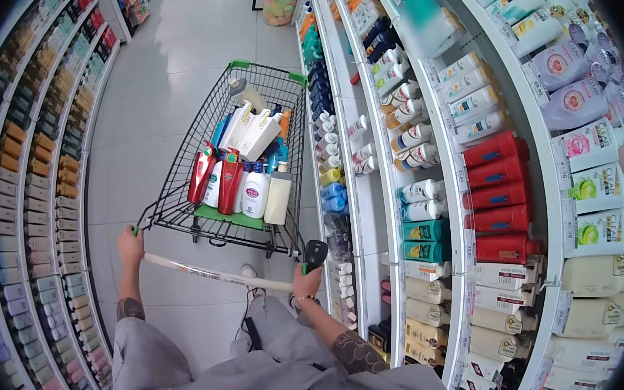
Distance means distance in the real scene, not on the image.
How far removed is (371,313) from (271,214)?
0.736 meters

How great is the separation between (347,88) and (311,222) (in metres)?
0.890

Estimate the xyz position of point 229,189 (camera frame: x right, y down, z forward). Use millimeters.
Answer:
(-306, -20, 817)

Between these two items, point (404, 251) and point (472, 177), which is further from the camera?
point (404, 251)

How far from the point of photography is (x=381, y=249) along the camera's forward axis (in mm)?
1137

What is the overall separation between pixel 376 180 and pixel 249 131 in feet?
2.283

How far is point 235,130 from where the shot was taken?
0.897 meters

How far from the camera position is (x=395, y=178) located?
82.0cm

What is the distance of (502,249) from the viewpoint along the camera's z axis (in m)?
0.404

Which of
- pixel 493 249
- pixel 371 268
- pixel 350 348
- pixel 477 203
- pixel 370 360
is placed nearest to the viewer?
pixel 370 360

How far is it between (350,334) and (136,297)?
0.459 meters

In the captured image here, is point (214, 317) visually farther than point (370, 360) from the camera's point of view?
Yes

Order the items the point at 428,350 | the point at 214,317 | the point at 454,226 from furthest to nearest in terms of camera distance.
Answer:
1. the point at 214,317
2. the point at 428,350
3. the point at 454,226

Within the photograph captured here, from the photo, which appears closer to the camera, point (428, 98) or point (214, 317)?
point (428, 98)

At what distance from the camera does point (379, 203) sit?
119.7cm

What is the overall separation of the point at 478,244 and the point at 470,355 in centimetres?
33.9

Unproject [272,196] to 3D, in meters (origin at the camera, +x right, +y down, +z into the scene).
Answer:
(-0.148, 0.004, 0.862)

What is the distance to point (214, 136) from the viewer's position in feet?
3.208

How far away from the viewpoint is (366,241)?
43.64 inches

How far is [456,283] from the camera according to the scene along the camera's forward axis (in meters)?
0.513

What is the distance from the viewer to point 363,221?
112.4cm

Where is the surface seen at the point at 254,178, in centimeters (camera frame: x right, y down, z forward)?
(-21.6, -6.1, 84.0)

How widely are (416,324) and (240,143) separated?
100.9 centimetres
